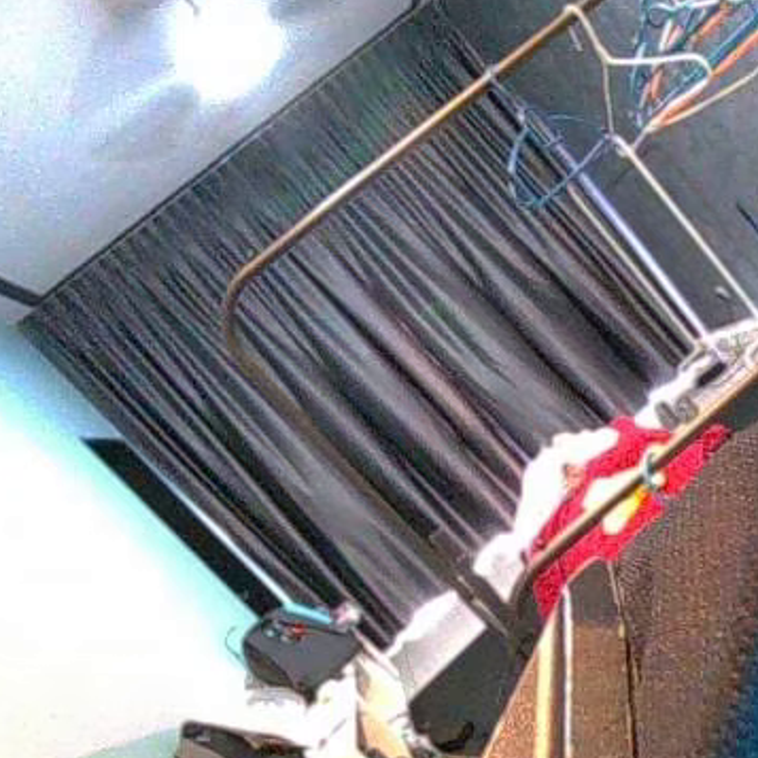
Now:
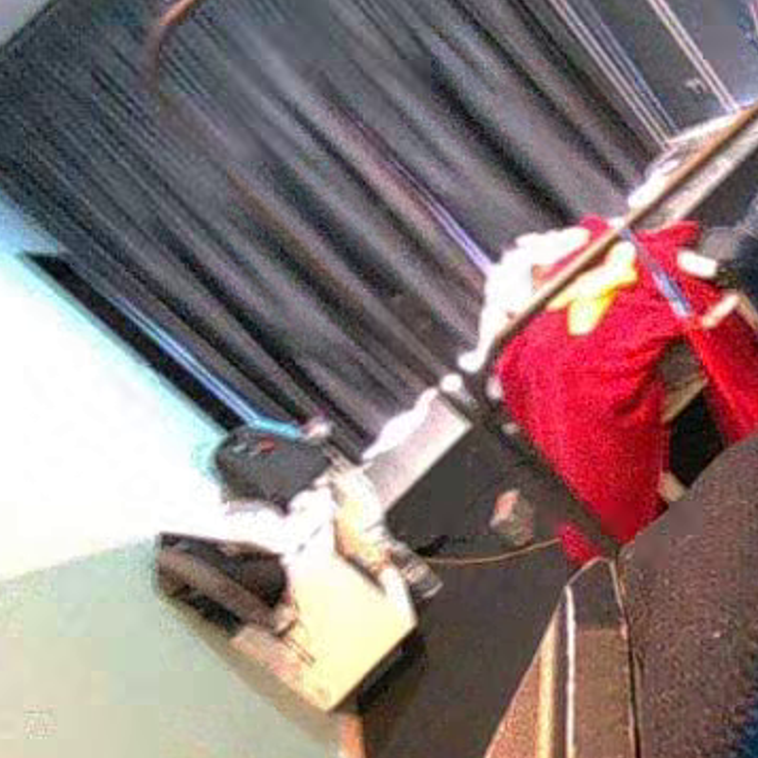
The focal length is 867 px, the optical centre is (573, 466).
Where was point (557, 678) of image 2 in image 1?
on the gripper
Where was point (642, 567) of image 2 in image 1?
on the gripper
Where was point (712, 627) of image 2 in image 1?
on the gripper
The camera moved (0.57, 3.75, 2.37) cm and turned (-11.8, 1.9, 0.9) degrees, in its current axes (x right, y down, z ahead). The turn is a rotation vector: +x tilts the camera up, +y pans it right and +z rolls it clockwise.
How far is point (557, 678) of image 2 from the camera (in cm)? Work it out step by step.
Match in image 1: it moves with the camera, so can't triangulate
Depth ~ 7.8 cm
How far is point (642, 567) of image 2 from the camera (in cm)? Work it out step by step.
Match in image 1: it moves with the camera, so can't triangulate
Depth ~ 8.5 cm
